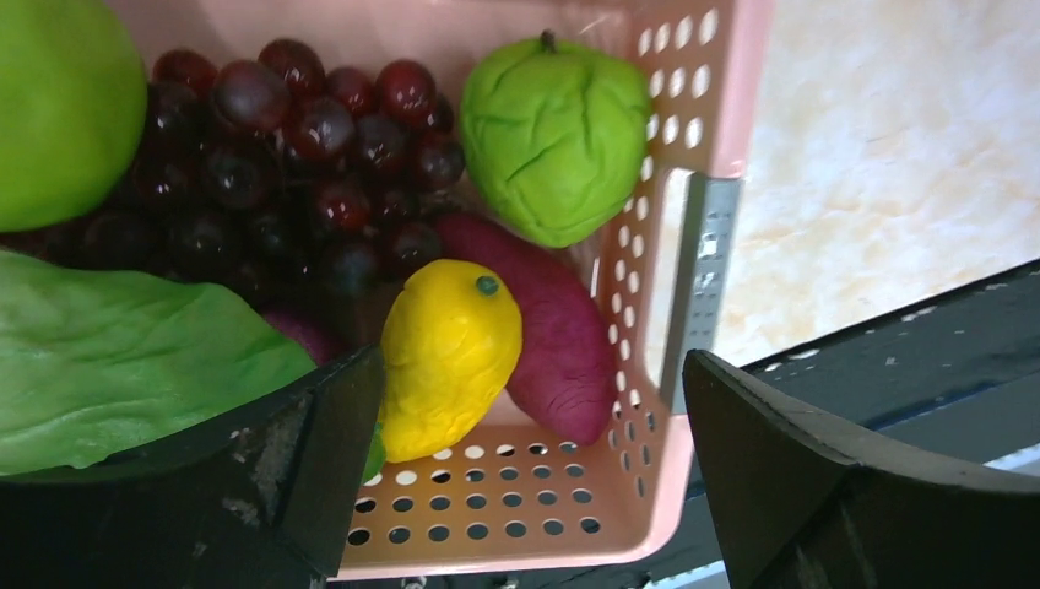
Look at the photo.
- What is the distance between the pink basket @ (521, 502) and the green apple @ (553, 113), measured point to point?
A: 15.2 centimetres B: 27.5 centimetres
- A
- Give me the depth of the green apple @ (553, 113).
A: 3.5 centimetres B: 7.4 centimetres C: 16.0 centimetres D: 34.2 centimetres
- C
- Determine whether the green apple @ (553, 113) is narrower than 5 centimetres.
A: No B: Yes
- A
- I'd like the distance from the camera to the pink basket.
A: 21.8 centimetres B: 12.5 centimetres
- A
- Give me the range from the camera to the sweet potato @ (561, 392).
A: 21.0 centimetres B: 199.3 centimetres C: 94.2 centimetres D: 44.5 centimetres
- A
